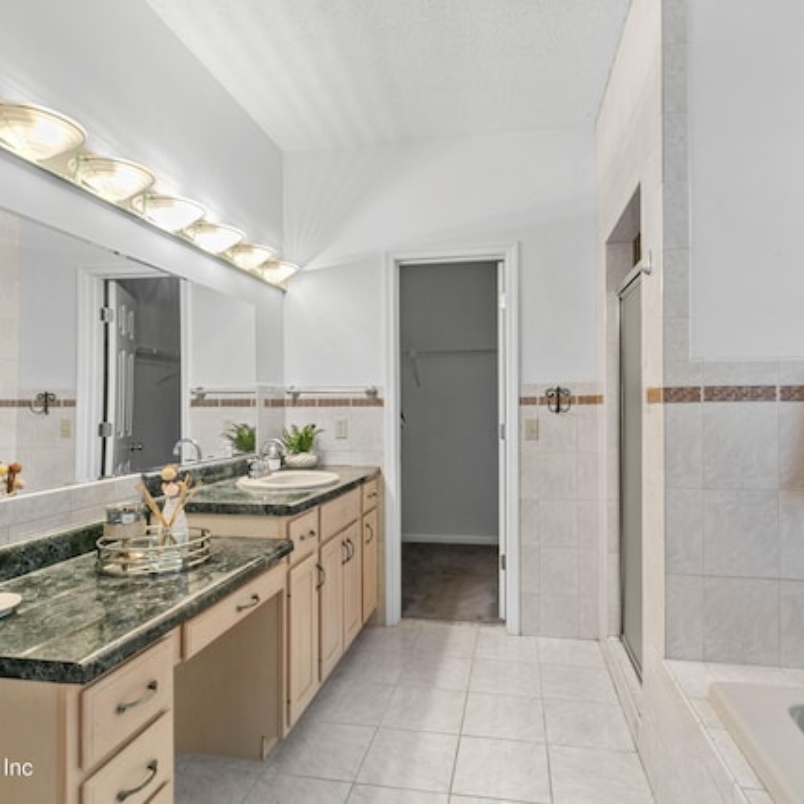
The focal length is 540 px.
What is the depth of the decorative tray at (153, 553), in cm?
142.2
